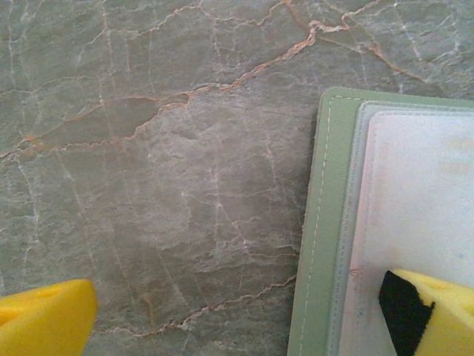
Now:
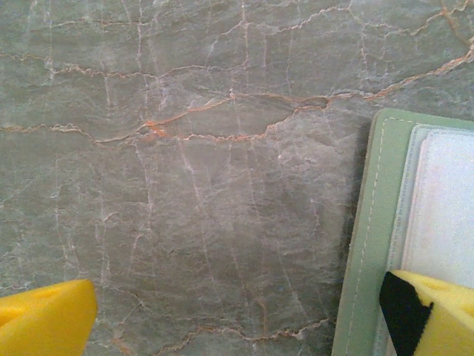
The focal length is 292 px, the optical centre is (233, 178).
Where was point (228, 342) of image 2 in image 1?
[120, 341]
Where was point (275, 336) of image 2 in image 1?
[162, 329]
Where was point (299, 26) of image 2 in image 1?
[156, 28]
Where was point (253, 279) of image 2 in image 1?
[137, 277]
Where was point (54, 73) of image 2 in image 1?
out of view
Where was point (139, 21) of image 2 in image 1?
[9, 38]
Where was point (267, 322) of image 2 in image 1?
[154, 317]
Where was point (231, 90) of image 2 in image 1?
[100, 97]
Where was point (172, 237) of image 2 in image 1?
[59, 246]
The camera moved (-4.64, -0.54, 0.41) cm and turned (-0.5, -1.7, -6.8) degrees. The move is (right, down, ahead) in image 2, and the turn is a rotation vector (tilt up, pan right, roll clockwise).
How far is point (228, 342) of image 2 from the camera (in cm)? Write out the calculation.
In image 1: (120, 341)
Lens distortion: small
Without the rotation = (120, 341) rotated by (0.5, 1.7, 6.8) degrees = (112, 322)
Parallax in x = 112 - 228 = -116 px
Pixels from centre = 112 - 233 = -121 px
Depth = (focal length * move right - pixels from centre * move ahead) / parallax = (292 * (-4.64) - (-121) * 0.41) / (-116) = (-1354.88 - (-49.61)) / (-116) = -1305.27 / (-116) = 11.3 cm
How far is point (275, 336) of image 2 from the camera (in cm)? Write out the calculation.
In image 1: (162, 329)
Lens distortion: small
Without the rotation = (162, 329) rotated by (0.5, 1.7, 6.8) degrees = (154, 316)
Parallax in x = 154 - 275 = -121 px
Pixels from centre = 154 - 233 = -79 px
Depth = (focal length * move right - pixels from centre * move ahead) / parallax = (292 * (-4.64) - (-79) * 0.41) / (-121) = (-1354.88 - (-32.39)) / (-121) = -1322.49 / (-121) = 10.9 cm
